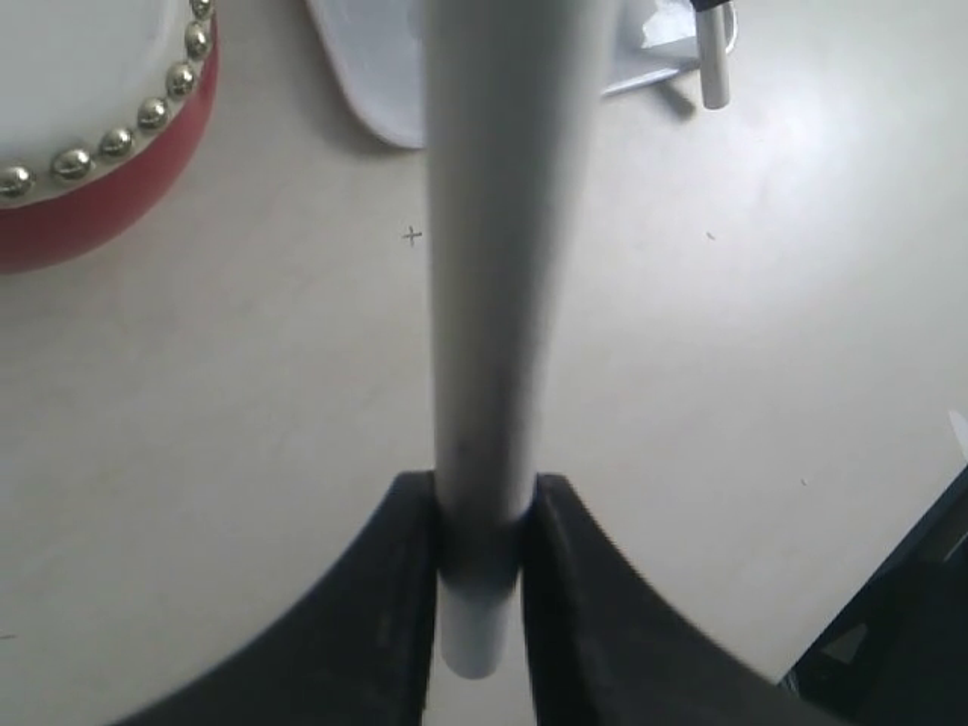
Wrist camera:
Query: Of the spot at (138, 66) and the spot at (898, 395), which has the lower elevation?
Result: The spot at (898, 395)
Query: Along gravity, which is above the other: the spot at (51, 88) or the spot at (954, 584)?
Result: The spot at (51, 88)
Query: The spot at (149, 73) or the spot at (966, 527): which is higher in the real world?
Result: The spot at (149, 73)
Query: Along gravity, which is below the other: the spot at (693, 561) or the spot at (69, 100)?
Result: The spot at (693, 561)
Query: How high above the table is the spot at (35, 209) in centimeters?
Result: 9.4 cm
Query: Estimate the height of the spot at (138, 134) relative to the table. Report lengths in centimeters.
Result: 10.6 cm
